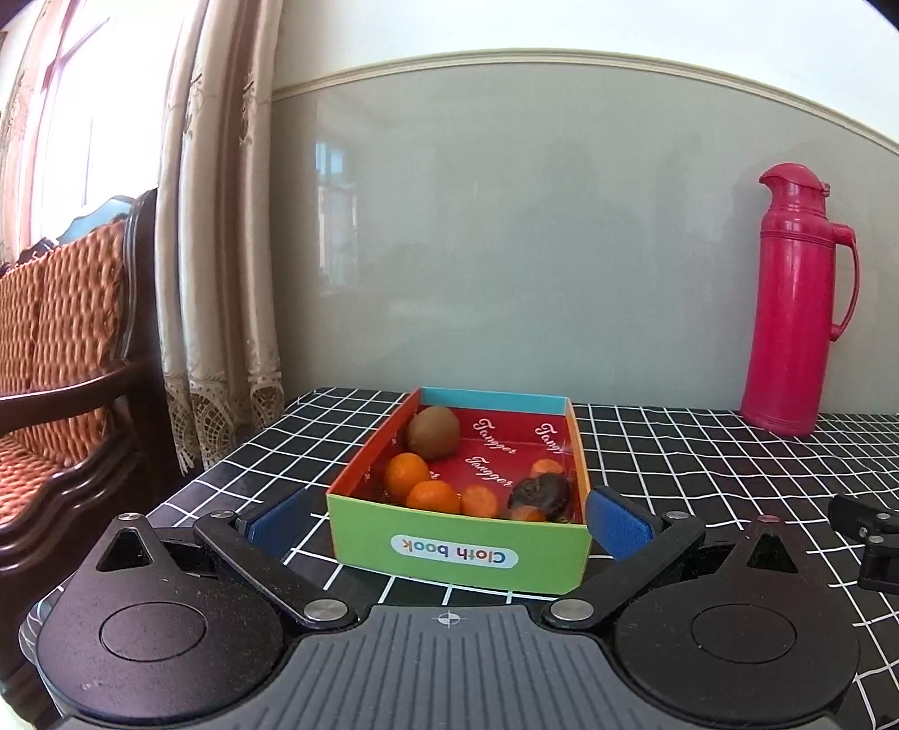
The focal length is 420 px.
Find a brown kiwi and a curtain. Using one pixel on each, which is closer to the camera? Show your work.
Brown kiwi: at (433, 433), depth ≈ 41.2 cm
Curtain: at (219, 253), depth ≈ 57.6 cm
Comparison: 41.2 < 57.6
Answer: brown kiwi
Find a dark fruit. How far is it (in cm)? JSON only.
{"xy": [540, 492], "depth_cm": 31.3}
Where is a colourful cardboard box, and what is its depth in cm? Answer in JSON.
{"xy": [458, 553], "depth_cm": 24.2}
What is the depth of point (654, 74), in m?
0.459
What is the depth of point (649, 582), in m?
0.066
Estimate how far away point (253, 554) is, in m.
0.075
